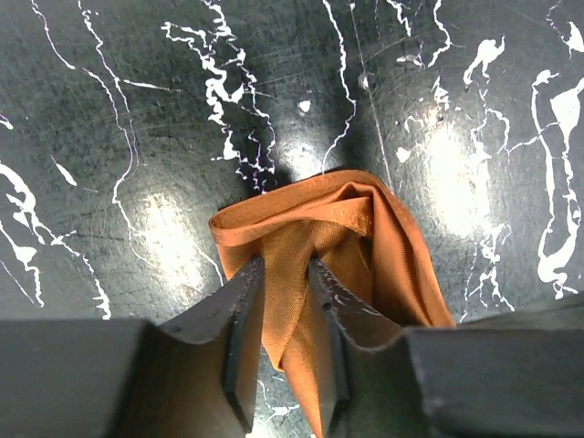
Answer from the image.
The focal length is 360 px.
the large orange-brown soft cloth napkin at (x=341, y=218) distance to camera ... 0.14 m
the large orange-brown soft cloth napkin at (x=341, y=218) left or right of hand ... right
